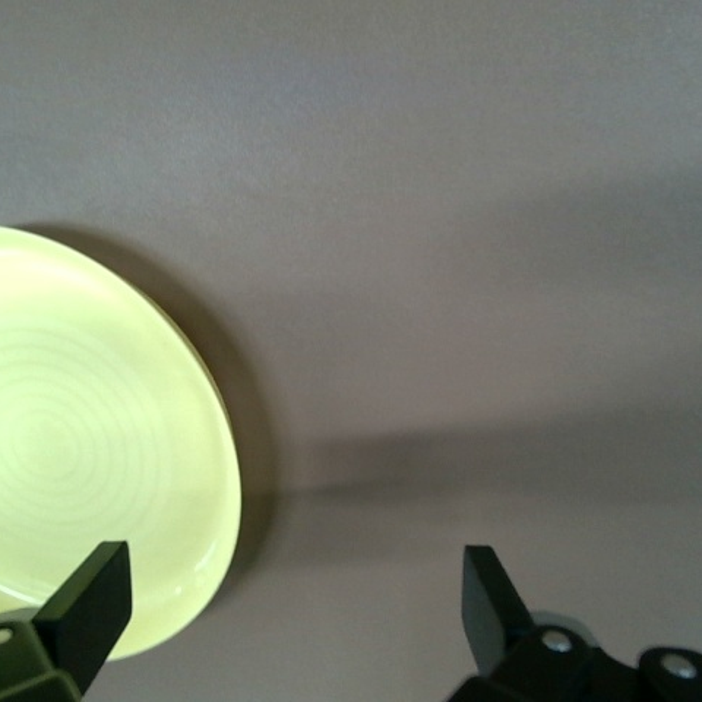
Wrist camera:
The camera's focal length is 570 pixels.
From the look of it, the yellow plate near (35, 440) is 22.7 centimeters from the camera.
The end effector points straight at the yellow plate near (35, 440) after shifting 11.2 centimeters left and 1.7 centimeters up.
